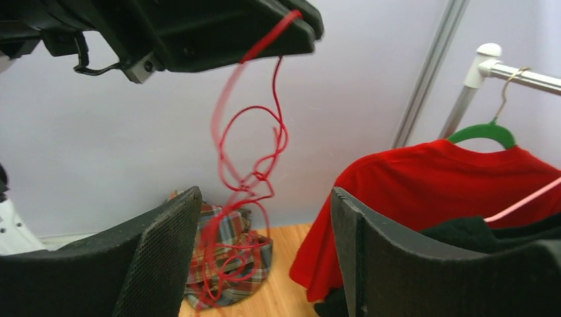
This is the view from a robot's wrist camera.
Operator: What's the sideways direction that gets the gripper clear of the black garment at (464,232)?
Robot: left
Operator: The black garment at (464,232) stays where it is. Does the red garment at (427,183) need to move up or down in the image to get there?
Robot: down
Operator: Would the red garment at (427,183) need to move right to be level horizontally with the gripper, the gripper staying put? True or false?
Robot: False.
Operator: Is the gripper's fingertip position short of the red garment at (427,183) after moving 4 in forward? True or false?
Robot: True.
